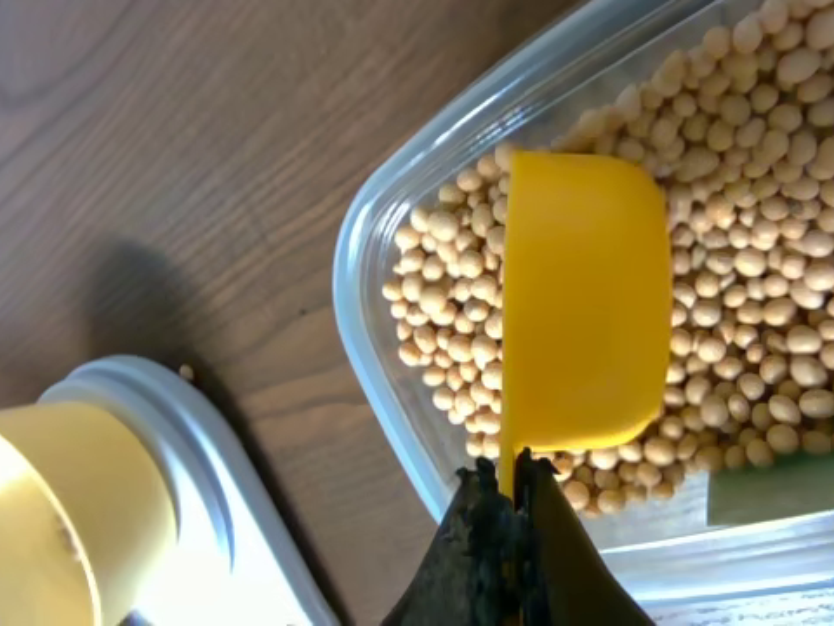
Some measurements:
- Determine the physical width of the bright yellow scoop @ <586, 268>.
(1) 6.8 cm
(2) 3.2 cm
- 2
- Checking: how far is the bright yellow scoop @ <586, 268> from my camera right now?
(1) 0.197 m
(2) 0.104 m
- 2
